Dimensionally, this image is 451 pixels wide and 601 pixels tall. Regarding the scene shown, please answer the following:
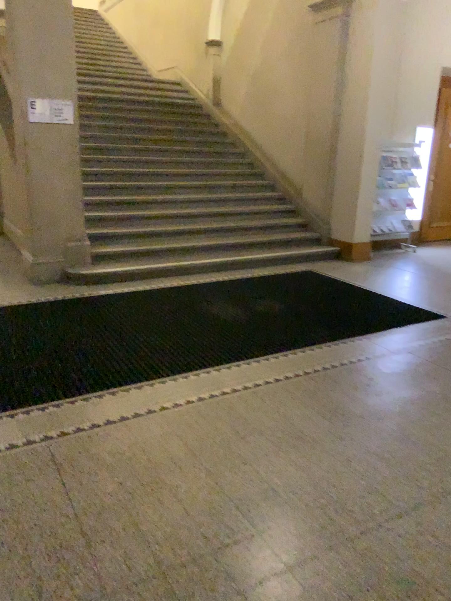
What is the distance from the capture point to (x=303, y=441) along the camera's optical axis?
254 centimetres

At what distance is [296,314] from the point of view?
4.41 meters

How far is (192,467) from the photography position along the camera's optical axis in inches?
91.0

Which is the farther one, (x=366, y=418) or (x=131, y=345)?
(x=131, y=345)

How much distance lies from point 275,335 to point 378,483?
5.91ft

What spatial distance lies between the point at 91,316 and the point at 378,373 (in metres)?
2.35

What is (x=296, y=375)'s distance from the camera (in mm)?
3279

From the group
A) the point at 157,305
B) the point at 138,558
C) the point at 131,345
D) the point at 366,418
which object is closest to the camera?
the point at 138,558

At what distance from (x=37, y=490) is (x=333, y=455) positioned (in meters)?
1.36

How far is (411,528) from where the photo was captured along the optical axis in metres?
1.98

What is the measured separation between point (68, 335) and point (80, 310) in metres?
0.62

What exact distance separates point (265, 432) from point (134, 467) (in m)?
0.71

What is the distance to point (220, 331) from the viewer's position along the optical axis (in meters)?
4.01

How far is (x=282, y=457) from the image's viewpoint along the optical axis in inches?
94.4

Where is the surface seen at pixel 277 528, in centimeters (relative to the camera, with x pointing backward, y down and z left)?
(-195, 92, -21)

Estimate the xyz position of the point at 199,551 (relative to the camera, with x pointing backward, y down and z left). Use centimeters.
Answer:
(-183, 95, 9)

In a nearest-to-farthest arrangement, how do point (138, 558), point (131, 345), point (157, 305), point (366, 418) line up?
1. point (138, 558)
2. point (366, 418)
3. point (131, 345)
4. point (157, 305)

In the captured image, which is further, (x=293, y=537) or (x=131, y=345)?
(x=131, y=345)

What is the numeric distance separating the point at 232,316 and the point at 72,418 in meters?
1.93

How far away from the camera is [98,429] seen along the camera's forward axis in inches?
102

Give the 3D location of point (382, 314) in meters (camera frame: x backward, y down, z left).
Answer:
(-4.47, 0.19, -1.42)

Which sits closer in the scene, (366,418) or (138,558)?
(138,558)

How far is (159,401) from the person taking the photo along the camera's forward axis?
114 inches
